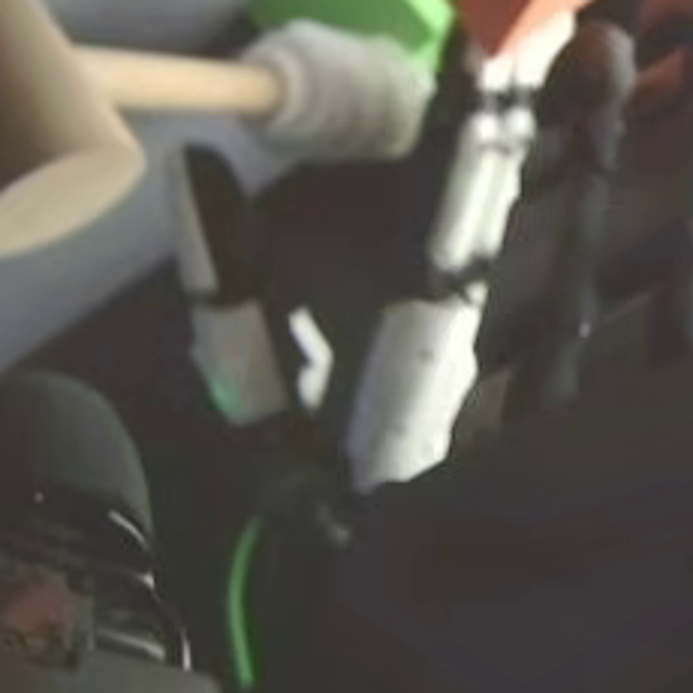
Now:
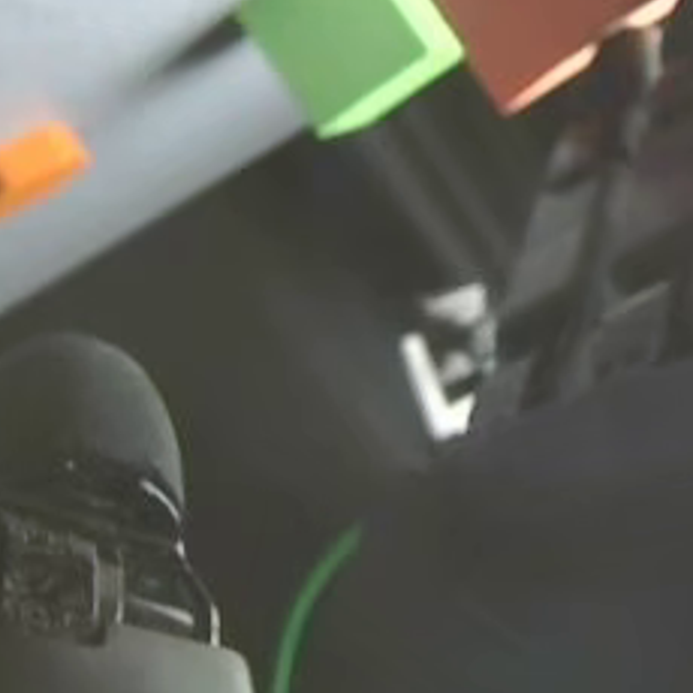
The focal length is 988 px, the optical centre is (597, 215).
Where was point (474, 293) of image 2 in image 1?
hidden
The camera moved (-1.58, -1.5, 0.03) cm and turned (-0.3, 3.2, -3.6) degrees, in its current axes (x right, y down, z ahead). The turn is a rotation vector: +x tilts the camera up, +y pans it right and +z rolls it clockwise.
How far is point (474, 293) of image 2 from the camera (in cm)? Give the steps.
Match in image 1: hidden, so can't triangulate
Depth ≈ 86.1 cm
